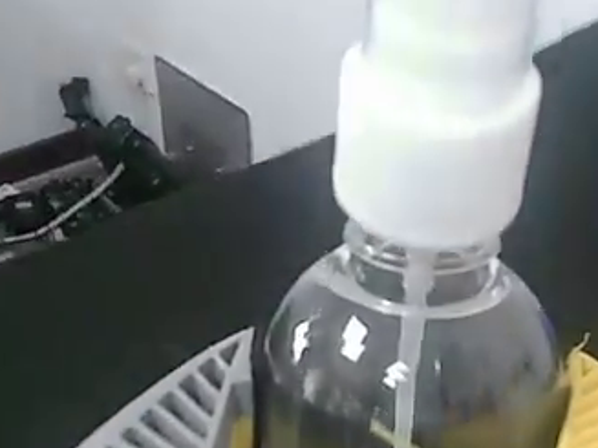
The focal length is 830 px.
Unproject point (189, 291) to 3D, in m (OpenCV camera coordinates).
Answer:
(-0.054, 0.033, 0.418)

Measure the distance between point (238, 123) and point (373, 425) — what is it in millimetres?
1130

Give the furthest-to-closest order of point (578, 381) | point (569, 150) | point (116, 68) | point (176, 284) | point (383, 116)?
point (116, 68) > point (569, 150) > point (176, 284) > point (578, 381) > point (383, 116)

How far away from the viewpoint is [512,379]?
4.16 inches

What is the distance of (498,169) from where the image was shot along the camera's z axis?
0.10 meters

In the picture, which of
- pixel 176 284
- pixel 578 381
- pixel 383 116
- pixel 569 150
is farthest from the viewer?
pixel 569 150

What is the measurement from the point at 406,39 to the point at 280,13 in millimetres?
956

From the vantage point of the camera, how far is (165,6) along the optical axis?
1242 mm

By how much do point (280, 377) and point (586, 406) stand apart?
1.63 inches

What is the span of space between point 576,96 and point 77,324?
372 mm

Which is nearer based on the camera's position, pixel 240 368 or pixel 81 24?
pixel 240 368

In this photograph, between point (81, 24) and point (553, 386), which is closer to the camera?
point (553, 386)

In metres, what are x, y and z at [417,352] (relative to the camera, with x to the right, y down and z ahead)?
(0.015, 0.016, 0.104)

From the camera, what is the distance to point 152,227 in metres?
0.46

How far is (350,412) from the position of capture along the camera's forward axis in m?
0.11

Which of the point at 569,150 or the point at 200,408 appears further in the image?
the point at 569,150

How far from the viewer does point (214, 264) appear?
1.427 ft

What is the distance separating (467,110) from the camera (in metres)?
0.09

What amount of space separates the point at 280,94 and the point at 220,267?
26.96 inches

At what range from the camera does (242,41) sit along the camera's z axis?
1112mm

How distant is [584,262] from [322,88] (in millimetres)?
628

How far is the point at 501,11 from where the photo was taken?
85 millimetres

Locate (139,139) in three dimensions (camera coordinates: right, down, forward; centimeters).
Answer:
(-28.7, -15.3, 153.5)
